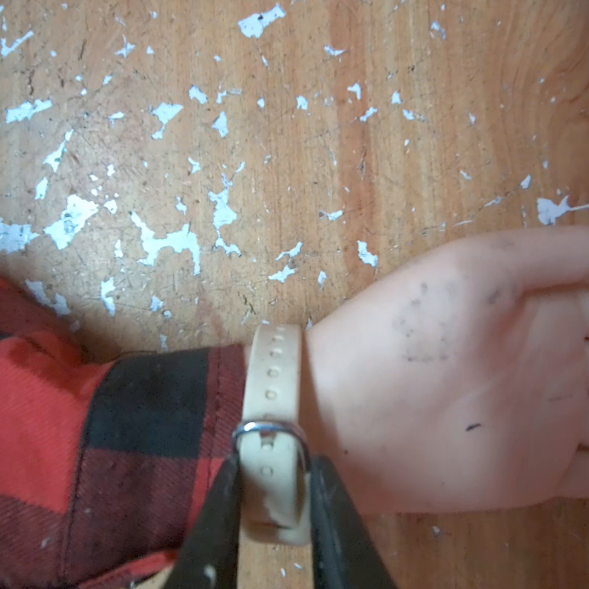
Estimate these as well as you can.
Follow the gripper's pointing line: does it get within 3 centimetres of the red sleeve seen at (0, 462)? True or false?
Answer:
false
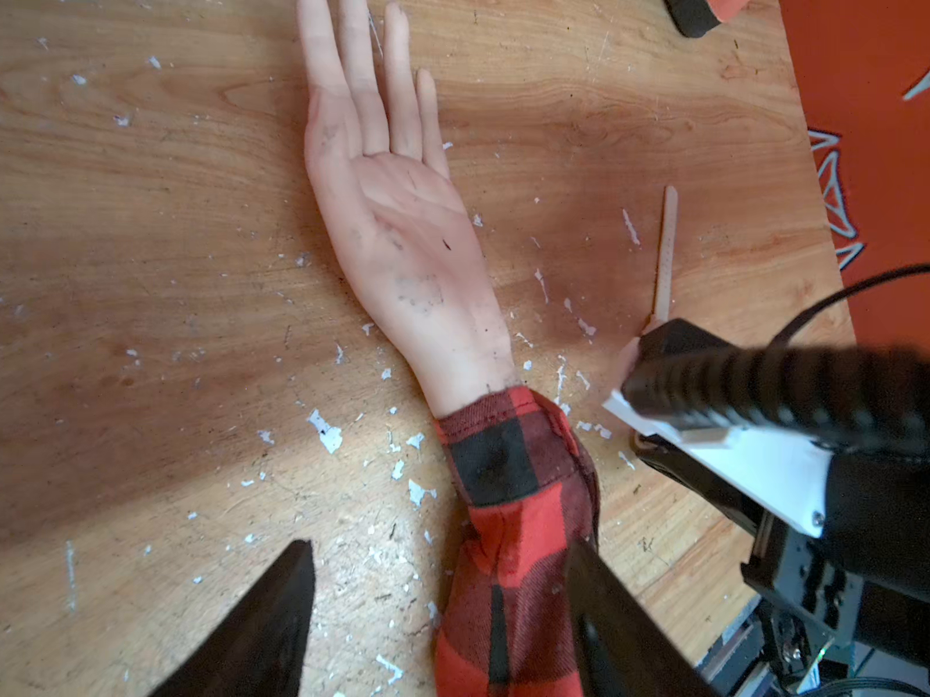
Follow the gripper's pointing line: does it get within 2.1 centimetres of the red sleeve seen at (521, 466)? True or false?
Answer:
false
